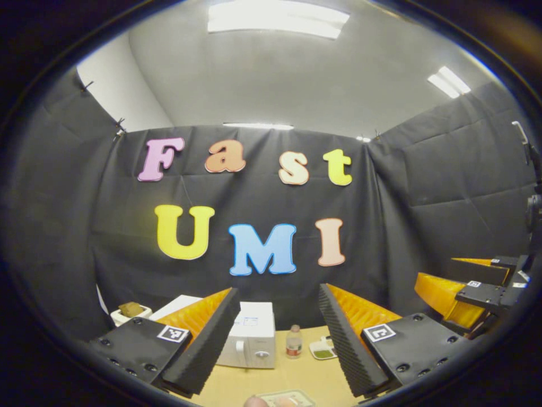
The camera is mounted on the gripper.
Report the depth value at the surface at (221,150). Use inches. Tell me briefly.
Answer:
I'd say 42.7 inches.
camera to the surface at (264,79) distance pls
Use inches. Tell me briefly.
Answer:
That's 73.0 inches.
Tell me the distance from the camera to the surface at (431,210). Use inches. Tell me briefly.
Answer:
Close to 25.4 inches.
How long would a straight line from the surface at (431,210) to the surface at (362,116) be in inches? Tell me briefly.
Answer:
They're about 93.2 inches apart.
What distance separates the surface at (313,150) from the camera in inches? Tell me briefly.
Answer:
It's roughly 46.4 inches from the lens.
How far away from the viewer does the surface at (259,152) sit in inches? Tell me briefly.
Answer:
The surface at (259,152) sits about 43.9 inches away.
